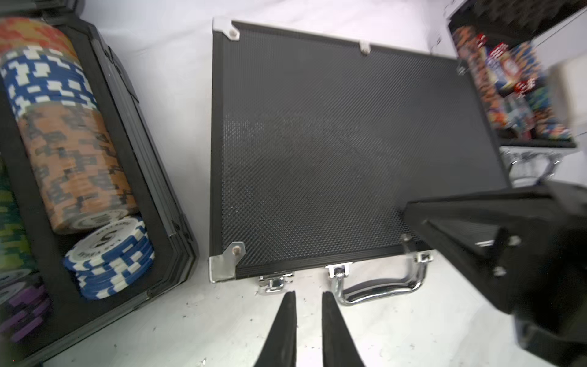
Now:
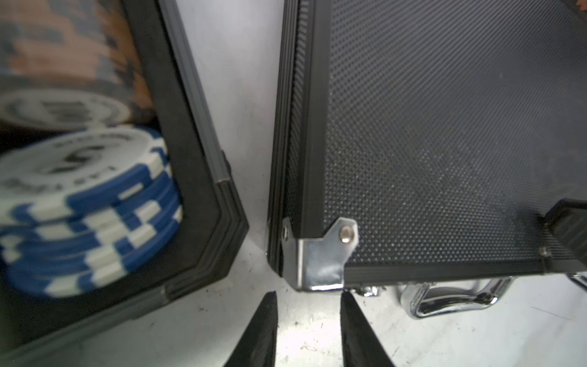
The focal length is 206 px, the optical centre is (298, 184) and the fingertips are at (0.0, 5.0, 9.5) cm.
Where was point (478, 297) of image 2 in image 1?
[410, 284]
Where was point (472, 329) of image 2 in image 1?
[411, 311]
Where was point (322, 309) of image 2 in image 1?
[270, 307]
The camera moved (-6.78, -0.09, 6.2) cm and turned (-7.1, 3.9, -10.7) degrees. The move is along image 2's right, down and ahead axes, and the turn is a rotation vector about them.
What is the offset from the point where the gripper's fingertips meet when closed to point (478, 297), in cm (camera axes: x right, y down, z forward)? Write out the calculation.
Same point in image 1: (410, 284)
Lens distortion: small
Without the rotation = (410, 284) rotated by (7.1, -3.9, 10.7) degrees = (371, 268)
Parallax in x = 371 - 478 = -107 px
Pixels from centre = 371 - 298 = 73 px
Depth = (focal length * move right - pixels from centre * move ahead) / parallax = (206 * (-6.78) - 73 * 6.2) / (-107) = (-1396.68 - 452.6) / (-107) = -1849.28 / (-107) = 17.3 cm
Right of the camera ~ 15.2 cm
Down from the camera ~ 8.9 cm
From the fingertips = (right, down, depth) - fingertips = (15.2, 8.9, 17.3) - (0.0, 5.0, 9.5) = (15.2, 3.9, 7.8) cm
Between the fingers? no
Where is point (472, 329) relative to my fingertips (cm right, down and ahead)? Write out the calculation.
Same point in image 1: (411, 311)
Lens distortion: small
Without the rotation = (411, 311) rotated by (7.1, -3.9, 10.7) degrees = (366, 290)
Parallax in x = 366 - 472 = -106 px
Pixels from centre = 366 - 298 = 68 px
Depth = (focal length * move right - pixels from centre * move ahead) / parallax = (206 * (-6.78) - 68 * 6.2) / (-106) = (-1396.68 - 421.6) / (-106) = -1818.28 / (-106) = 17.2 cm
Right of the camera ~ 14.6 cm
Down from the camera ~ 11.4 cm
From the fingertips = (right, down, depth) - fingertips = (14.6, 11.4, 17.2) - (0.0, 5.0, 9.5) = (14.6, 6.4, 7.7) cm
Between the fingers? no
